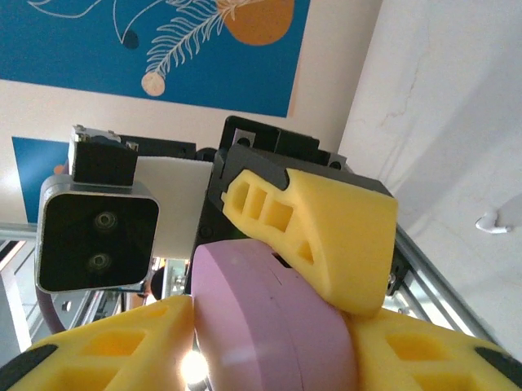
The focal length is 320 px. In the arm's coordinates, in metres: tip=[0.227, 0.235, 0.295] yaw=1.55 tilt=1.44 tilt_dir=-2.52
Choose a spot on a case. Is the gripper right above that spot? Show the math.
Case: at (269, 318)
Spot straight below the gripper: right of the picture
Error right in the picture: about 0.027 m (measured in the arm's xy plane; from this camera angle, the point appears left of the landing spot)
Error up in the picture: about -0.005 m
Picture right, in the arm's axes = (cos(yaw), sin(yaw)) = (cos(1.55), sin(1.55)) = (0.021, 1.000)
Picture up, in the arm's axes = (-sin(yaw), cos(yaw)) = (-1.000, 0.021)
Move = error right * picture right + error up * picture up = 0.027 * (0.021, 1.000) + (-0.005) * (-1.000, 0.021) = (0.006, 0.027) m
New position = tip + move = (0.227, 0.235) + (0.006, 0.027) = (0.233, 0.262) m
Distance to move = sqrt(0.006^2 + 0.027^2) = 0.028 m
Lined up (within 0.02 m)? 0.028 >= 0.02, so no
